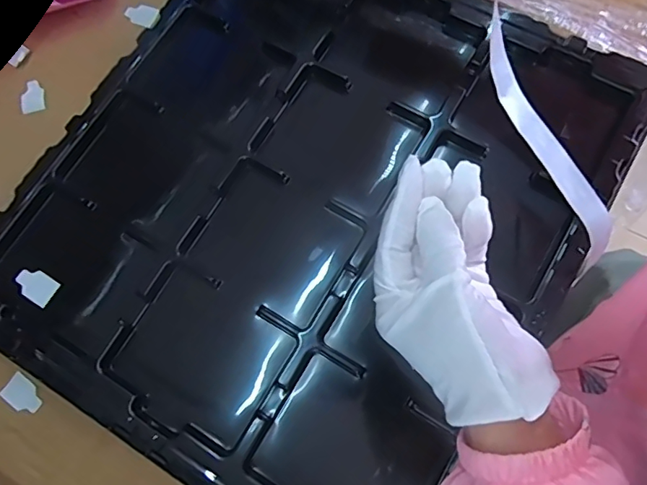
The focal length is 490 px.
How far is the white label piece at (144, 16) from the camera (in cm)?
39.8
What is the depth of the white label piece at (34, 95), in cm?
38.7
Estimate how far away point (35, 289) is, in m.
0.319
